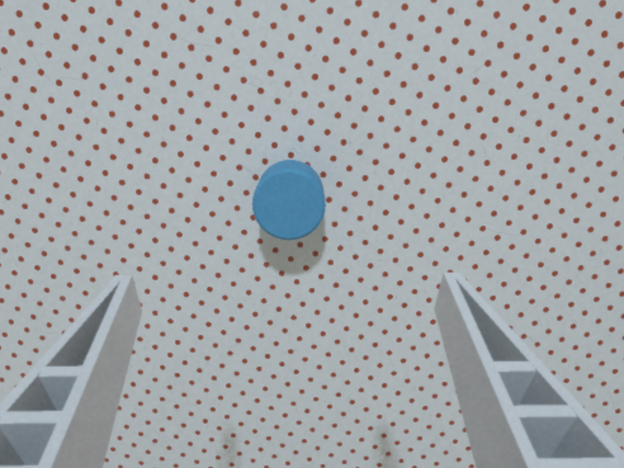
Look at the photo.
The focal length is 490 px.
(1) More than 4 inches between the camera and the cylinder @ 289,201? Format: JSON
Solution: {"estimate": true}
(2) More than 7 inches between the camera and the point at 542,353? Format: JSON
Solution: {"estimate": true}
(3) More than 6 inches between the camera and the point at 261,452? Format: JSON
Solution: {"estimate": true}
